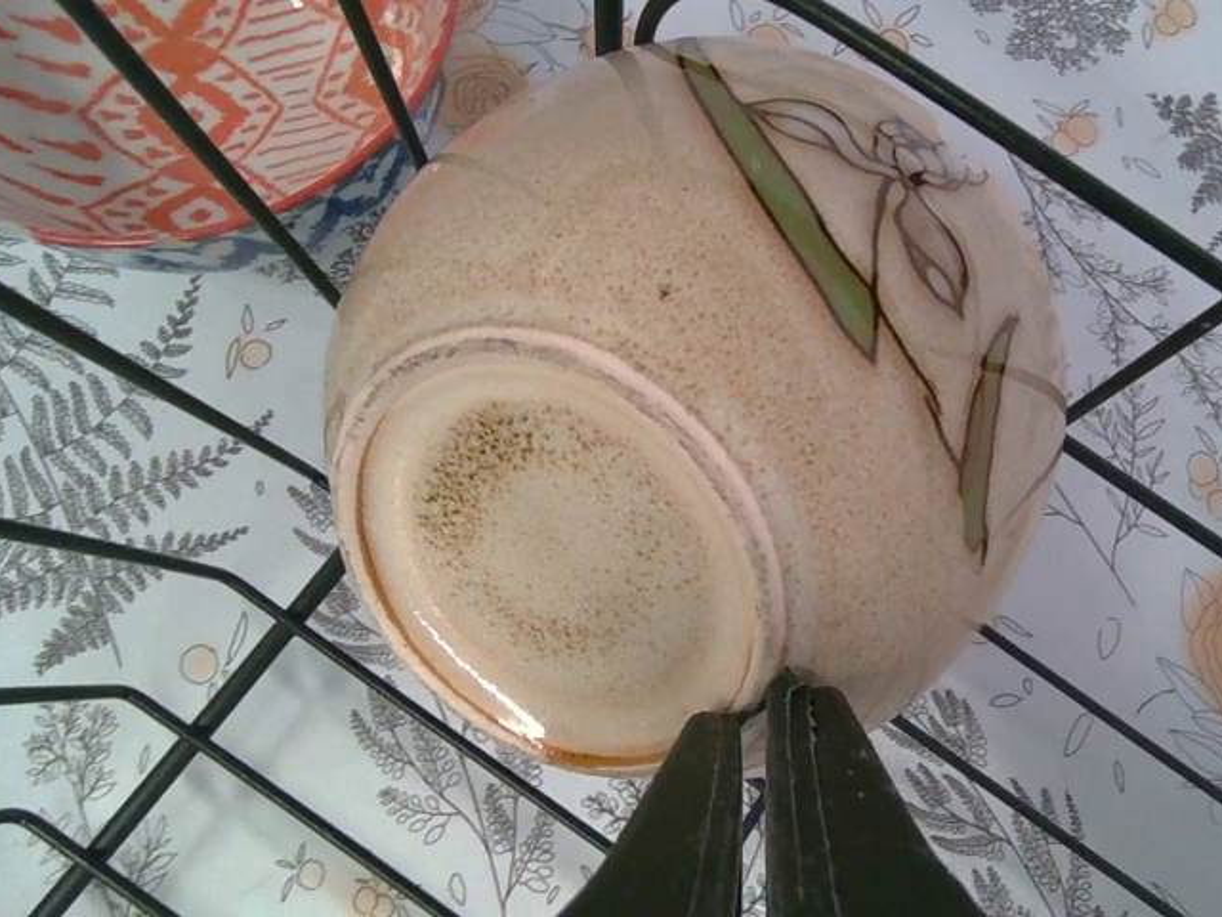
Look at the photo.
(1) I'd like to know the width of the beige bowl at (695, 367).
Solution: around 0.095 metres
(2) What distance is the orange patterned bowl at (50, 153) from the camera at?
Solution: around 0.183 metres
